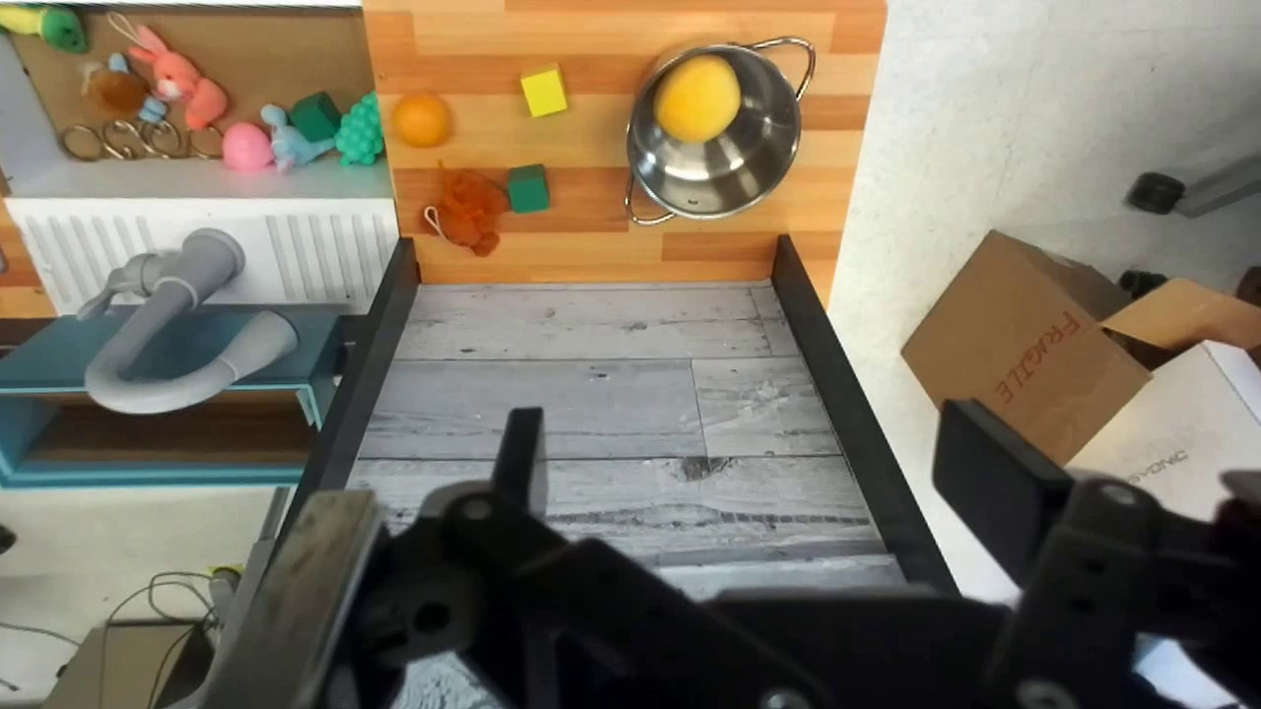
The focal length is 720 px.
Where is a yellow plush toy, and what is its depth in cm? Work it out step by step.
Pixel: (697, 98)
Endpoints: (666, 132), (730, 67)
Size in pixels = sqrt((730 - 666)**2 + (132 - 67)**2) = 91 px
True size ~ 6.8 cm
Depth = focal length * true size / size in pixels = 720 * 6.8 / 91 = 53.8 cm
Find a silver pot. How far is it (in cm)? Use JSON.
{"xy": [758, 163], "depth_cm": 58.8}
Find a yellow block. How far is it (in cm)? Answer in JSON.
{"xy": [543, 91], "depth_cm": 54.5}
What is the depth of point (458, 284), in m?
0.66
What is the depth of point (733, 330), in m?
0.60
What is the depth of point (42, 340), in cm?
56.9
